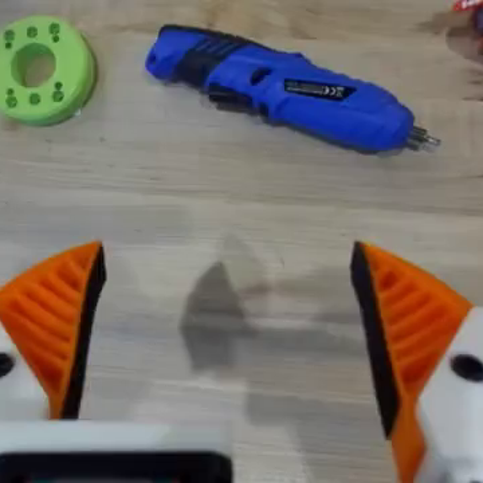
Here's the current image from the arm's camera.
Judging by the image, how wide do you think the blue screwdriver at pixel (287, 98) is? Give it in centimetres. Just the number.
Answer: 5.4
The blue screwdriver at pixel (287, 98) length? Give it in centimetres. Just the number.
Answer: 21.9
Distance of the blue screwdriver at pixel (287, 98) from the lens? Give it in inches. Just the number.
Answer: 14.0
